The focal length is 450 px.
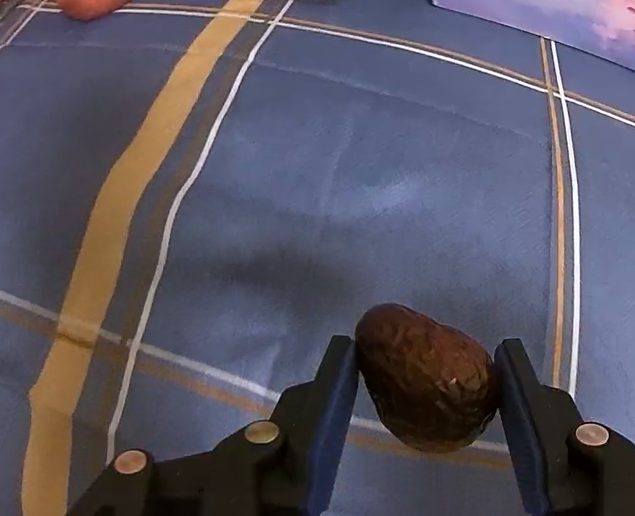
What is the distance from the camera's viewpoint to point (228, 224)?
0.207 m

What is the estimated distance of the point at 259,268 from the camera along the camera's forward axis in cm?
19.9

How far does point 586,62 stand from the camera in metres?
0.270

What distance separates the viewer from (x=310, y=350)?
0.186 metres

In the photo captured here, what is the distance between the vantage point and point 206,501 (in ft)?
0.209

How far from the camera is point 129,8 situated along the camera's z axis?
0.281 metres

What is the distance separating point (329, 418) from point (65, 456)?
0.151 meters

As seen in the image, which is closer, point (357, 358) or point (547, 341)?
point (357, 358)

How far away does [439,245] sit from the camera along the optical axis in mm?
205

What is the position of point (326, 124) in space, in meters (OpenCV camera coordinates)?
(0.003, -0.071, 0.232)

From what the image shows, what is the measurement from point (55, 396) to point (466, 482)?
183 mm

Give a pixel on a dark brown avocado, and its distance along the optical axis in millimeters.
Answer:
(426, 388), 97 millimeters

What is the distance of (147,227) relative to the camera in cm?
20.6

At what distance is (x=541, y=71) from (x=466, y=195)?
0.129m

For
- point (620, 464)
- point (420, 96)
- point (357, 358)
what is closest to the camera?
point (620, 464)

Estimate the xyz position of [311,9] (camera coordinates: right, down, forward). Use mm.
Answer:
(-11, -171, 278)

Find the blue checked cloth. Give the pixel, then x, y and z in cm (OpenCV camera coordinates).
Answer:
(282,184), at (-1.8, -3.5, 21.7)

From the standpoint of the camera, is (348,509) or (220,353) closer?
(348,509)

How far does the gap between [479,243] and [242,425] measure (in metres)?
0.137
